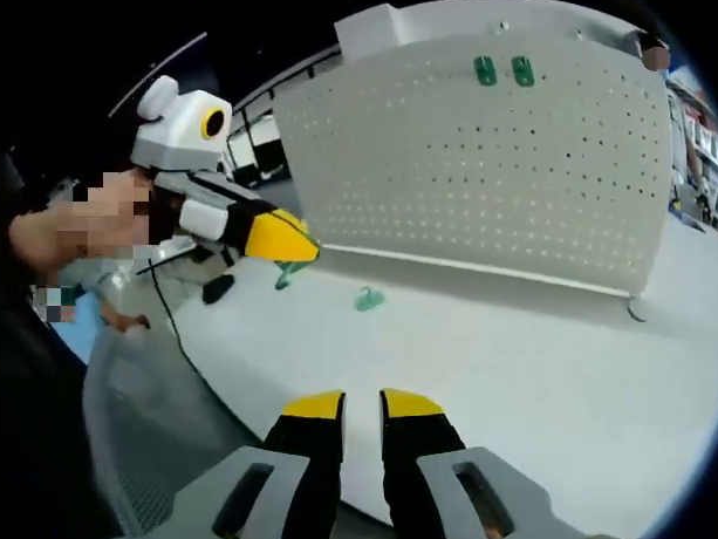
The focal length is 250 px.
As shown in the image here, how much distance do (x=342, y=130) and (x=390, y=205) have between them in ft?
0.529

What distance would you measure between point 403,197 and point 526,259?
0.228 metres

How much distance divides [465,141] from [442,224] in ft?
0.474

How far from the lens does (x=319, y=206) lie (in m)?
0.529

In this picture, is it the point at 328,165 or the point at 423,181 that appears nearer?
the point at 423,181

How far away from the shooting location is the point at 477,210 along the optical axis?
339 mm

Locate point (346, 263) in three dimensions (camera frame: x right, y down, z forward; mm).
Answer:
(-26, -13, 507)

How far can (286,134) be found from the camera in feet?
1.509

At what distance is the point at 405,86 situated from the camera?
28.5 centimetres

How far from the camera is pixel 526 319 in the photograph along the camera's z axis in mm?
276

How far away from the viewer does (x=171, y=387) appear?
29.0cm

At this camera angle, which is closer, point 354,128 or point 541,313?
point 541,313

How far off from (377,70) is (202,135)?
29.1cm

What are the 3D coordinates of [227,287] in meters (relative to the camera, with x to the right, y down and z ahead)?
(-0.311, 0.042, 0.531)

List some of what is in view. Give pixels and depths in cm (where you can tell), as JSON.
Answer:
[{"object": "white bench", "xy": [546, 373], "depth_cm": 20.2}, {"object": "small green plastic hook", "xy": [285, 274]}, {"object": "upright white perforated mounting plate", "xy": [498, 172], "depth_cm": 28.9}]

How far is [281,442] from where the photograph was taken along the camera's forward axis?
2.35 inches

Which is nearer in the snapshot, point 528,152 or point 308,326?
point 528,152

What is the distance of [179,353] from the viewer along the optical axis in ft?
1.200
